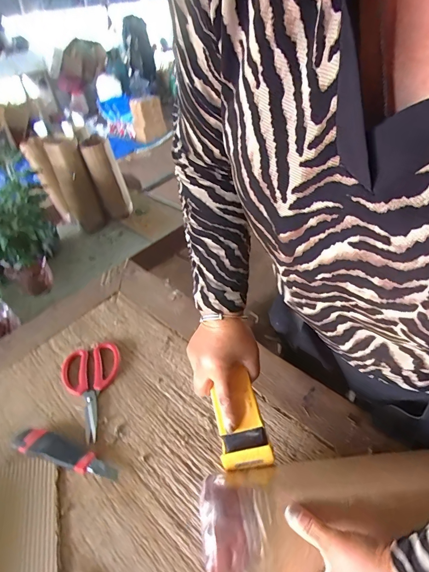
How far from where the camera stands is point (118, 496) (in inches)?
19.16

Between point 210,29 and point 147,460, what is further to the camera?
point 147,460

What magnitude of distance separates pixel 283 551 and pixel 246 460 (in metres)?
0.095

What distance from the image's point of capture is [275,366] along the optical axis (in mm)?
608

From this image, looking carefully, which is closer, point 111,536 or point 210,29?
point 210,29

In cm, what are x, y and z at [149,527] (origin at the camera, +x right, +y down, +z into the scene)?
(-8.8, 32.7, 45.7)

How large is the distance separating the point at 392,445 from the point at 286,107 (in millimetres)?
517

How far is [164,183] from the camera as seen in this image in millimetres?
1582

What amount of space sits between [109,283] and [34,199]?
542 millimetres

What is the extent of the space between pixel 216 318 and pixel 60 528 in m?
0.359

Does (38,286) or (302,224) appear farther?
(38,286)

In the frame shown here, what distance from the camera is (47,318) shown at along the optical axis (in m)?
0.772

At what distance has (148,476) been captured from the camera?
505 mm

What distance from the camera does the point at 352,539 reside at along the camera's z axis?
31.7cm

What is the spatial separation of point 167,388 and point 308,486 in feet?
0.972

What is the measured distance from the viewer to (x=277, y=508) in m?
0.369

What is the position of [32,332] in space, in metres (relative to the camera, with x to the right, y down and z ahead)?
(-0.398, 0.101, 0.737)

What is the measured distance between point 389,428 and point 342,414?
0.068m

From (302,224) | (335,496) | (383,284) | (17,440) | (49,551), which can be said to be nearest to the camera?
(383,284)

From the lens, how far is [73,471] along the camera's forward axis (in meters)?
0.506

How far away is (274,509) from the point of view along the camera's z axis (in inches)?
14.54

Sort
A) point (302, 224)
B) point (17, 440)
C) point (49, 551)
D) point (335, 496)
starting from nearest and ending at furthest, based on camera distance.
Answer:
point (302, 224) → point (335, 496) → point (49, 551) → point (17, 440)

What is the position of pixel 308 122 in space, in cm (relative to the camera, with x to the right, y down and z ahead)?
(5.2, -9.1, 18.7)
